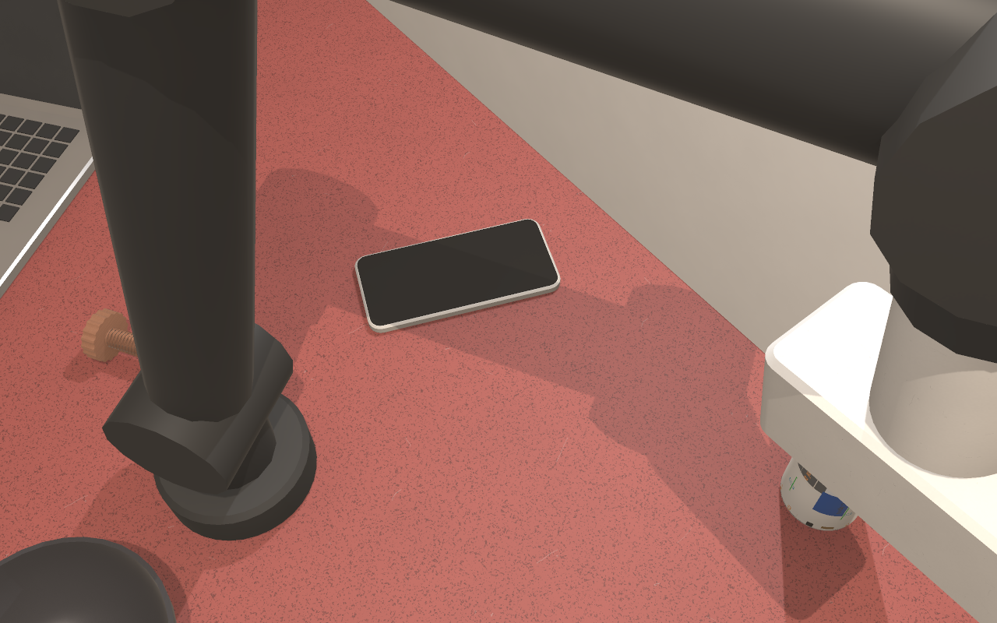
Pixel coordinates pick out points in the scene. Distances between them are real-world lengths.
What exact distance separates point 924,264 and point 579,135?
853 mm

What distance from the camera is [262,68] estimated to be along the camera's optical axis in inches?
35.11

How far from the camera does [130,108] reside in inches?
11.87

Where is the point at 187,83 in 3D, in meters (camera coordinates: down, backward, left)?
(-0.072, -0.294, 0.098)

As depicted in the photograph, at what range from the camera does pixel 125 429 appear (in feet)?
1.717

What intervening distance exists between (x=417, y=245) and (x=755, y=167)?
0.315 metres

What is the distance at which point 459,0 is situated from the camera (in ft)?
0.728

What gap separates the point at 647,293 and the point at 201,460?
0.364 meters

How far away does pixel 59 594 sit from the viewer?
0.579 m

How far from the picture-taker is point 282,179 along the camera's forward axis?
31.79 inches

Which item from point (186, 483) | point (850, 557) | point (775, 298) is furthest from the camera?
point (775, 298)

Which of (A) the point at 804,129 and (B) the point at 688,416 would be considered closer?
(A) the point at 804,129

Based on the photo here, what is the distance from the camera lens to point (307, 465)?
2.030ft

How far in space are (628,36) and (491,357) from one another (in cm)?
49.6

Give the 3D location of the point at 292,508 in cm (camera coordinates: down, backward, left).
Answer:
(13.1, -62.0, 13.7)

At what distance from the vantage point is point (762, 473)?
2.092 ft

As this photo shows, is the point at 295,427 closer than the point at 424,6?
No
